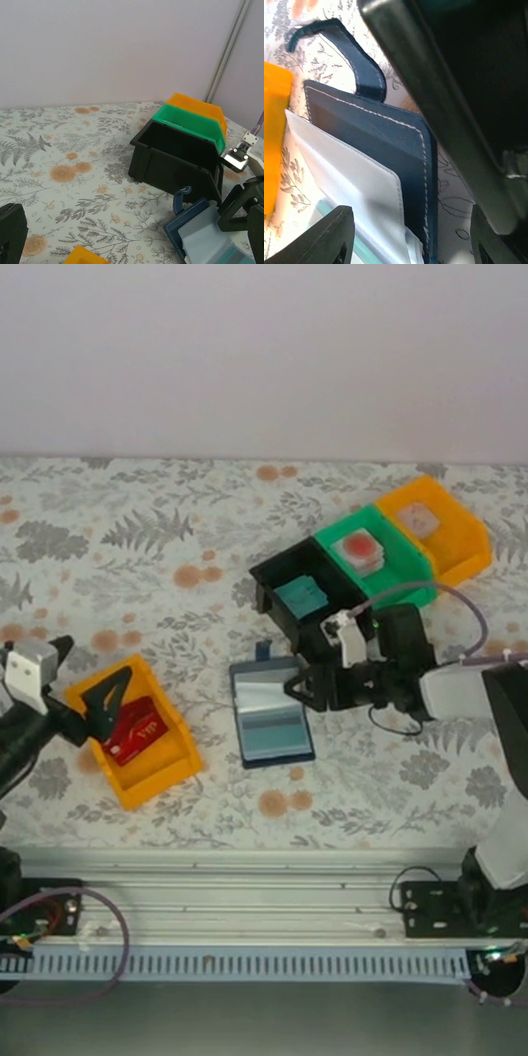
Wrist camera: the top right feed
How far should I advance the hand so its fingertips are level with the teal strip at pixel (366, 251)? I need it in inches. Approx. 0.5 in.
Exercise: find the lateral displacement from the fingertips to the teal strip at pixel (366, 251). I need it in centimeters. Looks like 2.5 cm left.
